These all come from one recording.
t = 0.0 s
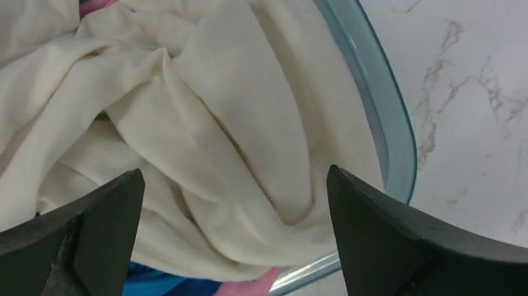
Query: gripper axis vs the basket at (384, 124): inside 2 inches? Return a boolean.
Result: False
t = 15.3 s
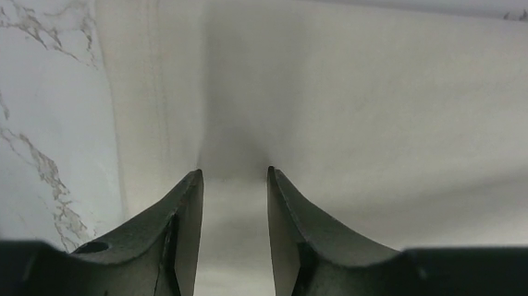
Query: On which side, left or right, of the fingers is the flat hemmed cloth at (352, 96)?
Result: Right
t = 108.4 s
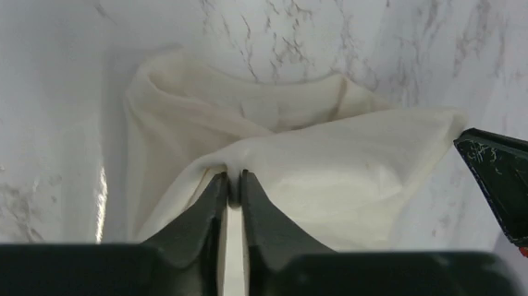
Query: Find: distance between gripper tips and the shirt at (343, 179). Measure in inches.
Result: 4.0 inches
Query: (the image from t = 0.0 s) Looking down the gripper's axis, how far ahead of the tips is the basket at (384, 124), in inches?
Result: 2.7 inches
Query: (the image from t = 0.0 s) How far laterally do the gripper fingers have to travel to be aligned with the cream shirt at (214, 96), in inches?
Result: Left 0.4 inches
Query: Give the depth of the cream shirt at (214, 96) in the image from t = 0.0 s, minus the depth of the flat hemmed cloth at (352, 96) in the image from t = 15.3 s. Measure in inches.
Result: 1.2 inches
